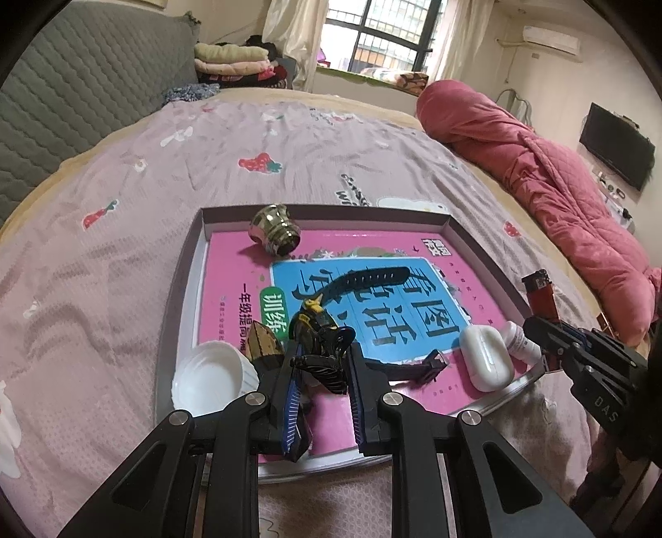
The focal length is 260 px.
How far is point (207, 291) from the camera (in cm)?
18.9
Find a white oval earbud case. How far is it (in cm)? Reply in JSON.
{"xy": [486, 358], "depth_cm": 15.9}
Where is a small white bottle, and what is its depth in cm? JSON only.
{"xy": [519, 339], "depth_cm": 17.3}
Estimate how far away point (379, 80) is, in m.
2.144
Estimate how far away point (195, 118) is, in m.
0.486
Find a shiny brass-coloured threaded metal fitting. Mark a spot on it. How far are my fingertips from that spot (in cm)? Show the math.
Where the fingertips would meet: at (326, 350), depth ≈ 13.1 cm
Shiny brass-coloured threaded metal fitting: at (273, 230), depth ≈ 20.7 cm
Forward = object depth − fingertip depth = 20.7 − 13.1 = 7.6 cm
Right of the fingertips ≈ -4.4 cm
Down from the fingertips ≈ -7.9 cm
Total distance = √(forward² + right² + down²) = √(7.6² + (-4.4)² + (-7.9)²) = 11.8 cm
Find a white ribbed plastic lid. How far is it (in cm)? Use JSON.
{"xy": [211, 379], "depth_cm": 12.1}
